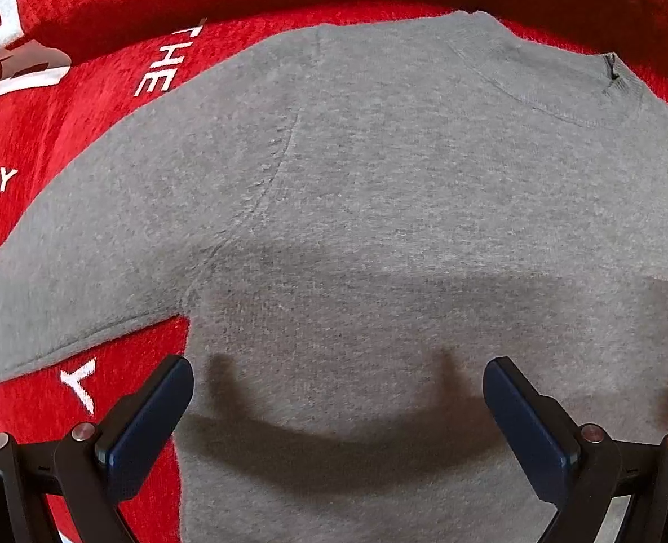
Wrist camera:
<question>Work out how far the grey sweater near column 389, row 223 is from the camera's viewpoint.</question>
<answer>131 mm</answer>
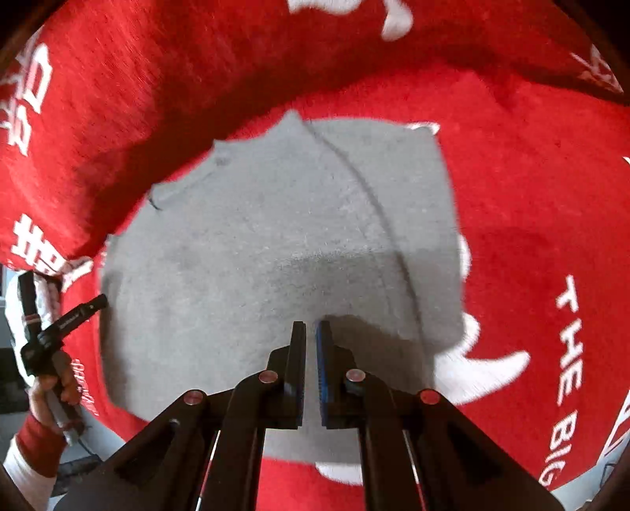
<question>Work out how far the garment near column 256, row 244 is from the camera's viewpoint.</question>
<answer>186 mm</answer>
